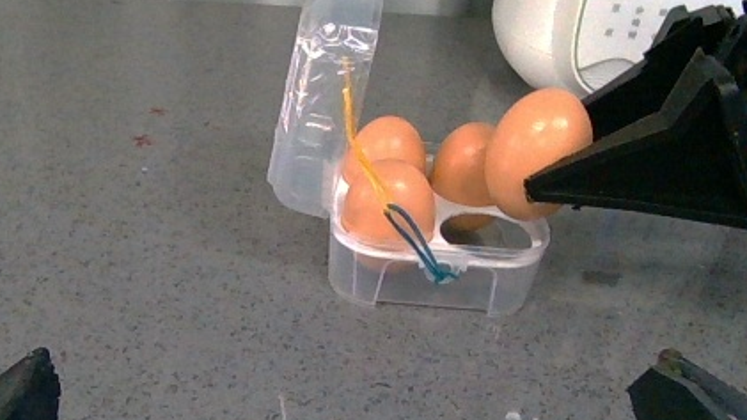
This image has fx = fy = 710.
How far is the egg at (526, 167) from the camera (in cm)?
29.1
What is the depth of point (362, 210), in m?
0.310
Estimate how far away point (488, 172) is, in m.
0.308
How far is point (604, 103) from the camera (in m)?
0.307
